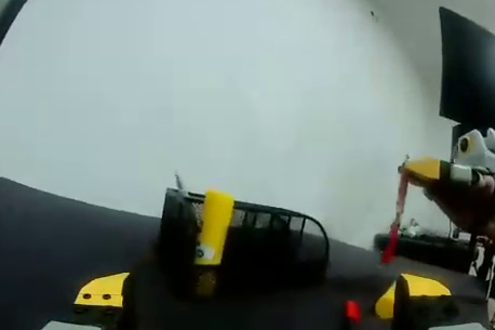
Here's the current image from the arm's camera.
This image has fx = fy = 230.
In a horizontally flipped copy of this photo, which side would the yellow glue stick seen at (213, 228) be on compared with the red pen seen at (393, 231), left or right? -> Right.
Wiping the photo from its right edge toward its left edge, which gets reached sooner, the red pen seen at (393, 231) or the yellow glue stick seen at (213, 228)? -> The red pen.
